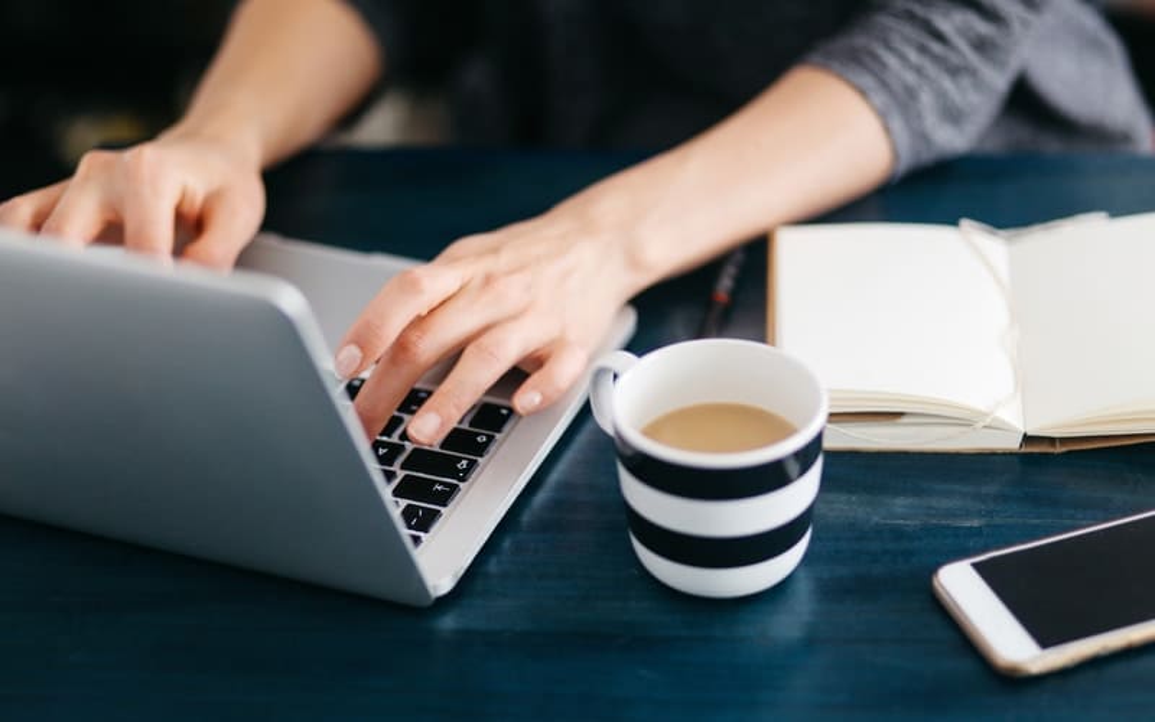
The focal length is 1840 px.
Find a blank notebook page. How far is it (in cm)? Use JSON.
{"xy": [895, 314], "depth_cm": 83.0}
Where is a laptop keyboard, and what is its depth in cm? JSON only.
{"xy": [438, 464], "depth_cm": 77.1}
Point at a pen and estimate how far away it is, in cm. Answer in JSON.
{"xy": [722, 292], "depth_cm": 89.1}
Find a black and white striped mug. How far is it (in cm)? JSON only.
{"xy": [712, 488], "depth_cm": 68.1}
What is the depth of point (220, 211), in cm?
90.9
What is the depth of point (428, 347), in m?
0.785
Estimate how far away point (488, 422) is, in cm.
79.9
